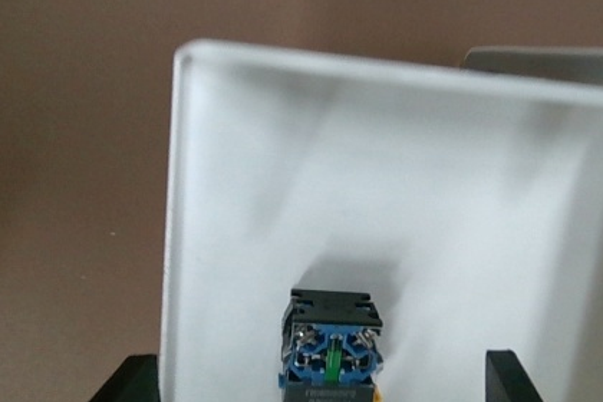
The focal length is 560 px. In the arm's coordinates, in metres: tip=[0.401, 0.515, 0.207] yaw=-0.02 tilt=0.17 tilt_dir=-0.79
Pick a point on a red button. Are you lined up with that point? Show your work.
Red button: at (329, 376)
Going straight down, the gripper lands at: (311, 268)
Error right in the picture: about 0.004 m
Error up in the picture: about -0.030 m
Picture right, in the arm's axes = (cos(yaw), sin(yaw)) = (cos(-0.02), sin(-0.02)) = (1.000, -0.020)
Picture up, in the arm's axes = (-sin(yaw), cos(yaw)) = (0.020, 1.000)
Move = error right * picture right + error up * picture up = 0.004 * (1.000, -0.020) + (-0.030) * (0.020, 1.000) = (0.003, -0.030) m
Goal = tip + move = (0.401, 0.515) + (0.003, -0.030) = (0.404, 0.485) m
Length of the move = sqrt(0.003^2 + (-0.030)^2) = 0.030 m
Lined up (within 0.02 m)? 0.030 >= 0.02, so no
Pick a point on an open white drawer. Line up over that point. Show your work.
Open white drawer: at (471, 185)
Going straight down, the gripper lands at: (311, 268)
Error right in the picture: about 0.066 m
Error up in the picture: about 0.032 m
Picture right, in the arm's axes = (cos(yaw), sin(yaw)) = (cos(-0.02), sin(-0.02)) = (1.000, -0.020)
Picture up, in the arm's axes = (-sin(yaw), cos(yaw)) = (0.020, 1.000)
Move = error right * picture right + error up * picture up = 0.066 * (1.000, -0.020) + 0.032 * (0.020, 1.000) = (0.067, 0.031) m
Goal = tip + move = (0.401, 0.515) + (0.067, 0.031) = (0.468, 0.546) m
Length of the move = sqrt(0.067^2 + 0.031^2) = 0.074 m
Lined up to begin with (within 0.02 m)? 0.074 >= 0.02, so no
